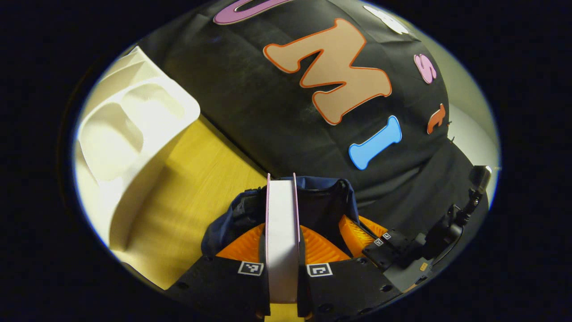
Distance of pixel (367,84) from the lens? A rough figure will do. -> 0.33 m
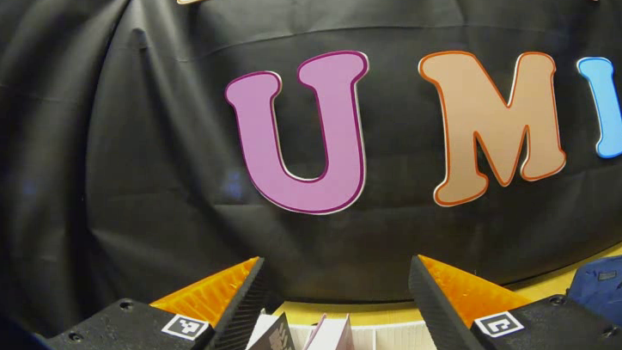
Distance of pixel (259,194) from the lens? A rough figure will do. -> 0.56 m
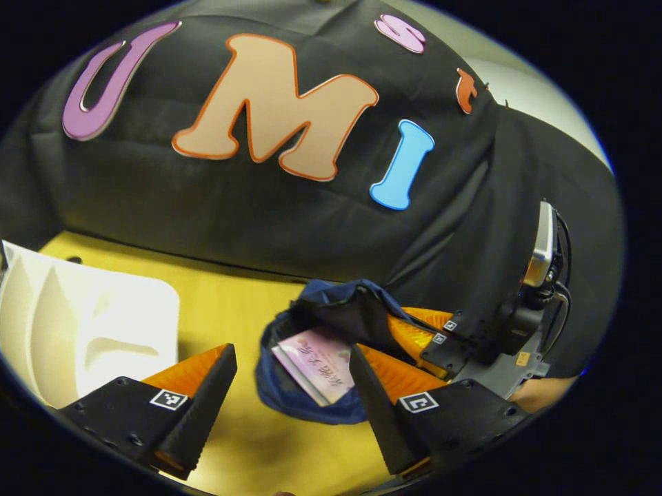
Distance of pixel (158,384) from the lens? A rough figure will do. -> 0.06 m
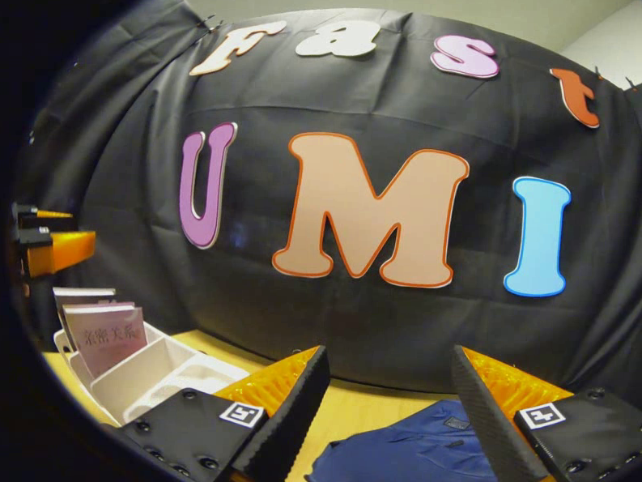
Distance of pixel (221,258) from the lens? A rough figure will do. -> 0.59 m
